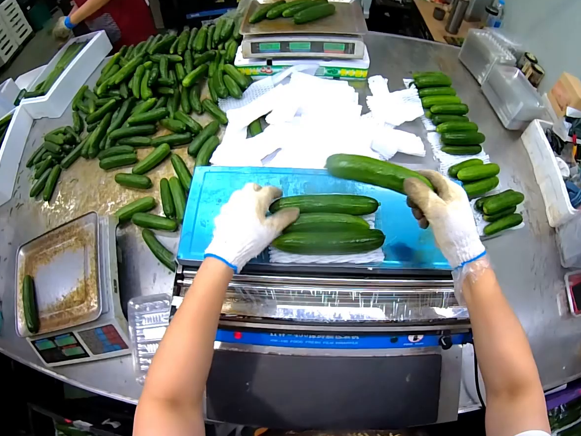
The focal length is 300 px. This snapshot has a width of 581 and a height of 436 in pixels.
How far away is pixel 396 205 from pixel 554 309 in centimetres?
55.4

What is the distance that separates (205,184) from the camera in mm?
510

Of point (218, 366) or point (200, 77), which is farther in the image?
point (200, 77)

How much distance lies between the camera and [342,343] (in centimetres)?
43.9

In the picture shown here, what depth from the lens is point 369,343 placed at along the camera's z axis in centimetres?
43.5

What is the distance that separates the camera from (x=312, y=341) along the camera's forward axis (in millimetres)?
446

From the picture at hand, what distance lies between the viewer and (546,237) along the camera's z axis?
1.992 ft

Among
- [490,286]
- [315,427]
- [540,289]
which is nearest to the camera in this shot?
[490,286]

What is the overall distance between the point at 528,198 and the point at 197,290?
85.7 centimetres

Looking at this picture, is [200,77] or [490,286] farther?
[200,77]

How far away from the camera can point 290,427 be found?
40.5 cm

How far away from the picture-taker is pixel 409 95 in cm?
73.4

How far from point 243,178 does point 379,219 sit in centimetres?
23.4

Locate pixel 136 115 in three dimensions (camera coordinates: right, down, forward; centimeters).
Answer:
(-44.8, -29.8, 75.9)

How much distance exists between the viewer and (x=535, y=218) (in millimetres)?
636

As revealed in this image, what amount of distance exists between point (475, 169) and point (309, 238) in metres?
0.488

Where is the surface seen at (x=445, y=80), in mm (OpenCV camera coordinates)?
(456, -431, 770)

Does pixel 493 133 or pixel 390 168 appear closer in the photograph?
pixel 390 168

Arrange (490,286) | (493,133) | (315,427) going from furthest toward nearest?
(493,133), (315,427), (490,286)

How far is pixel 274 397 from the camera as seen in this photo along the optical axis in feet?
1.370

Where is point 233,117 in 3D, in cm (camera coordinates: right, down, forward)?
(-14.9, -26.1, 74.9)

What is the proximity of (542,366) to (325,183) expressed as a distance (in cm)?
66.3

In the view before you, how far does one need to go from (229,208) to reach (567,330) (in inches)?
32.95
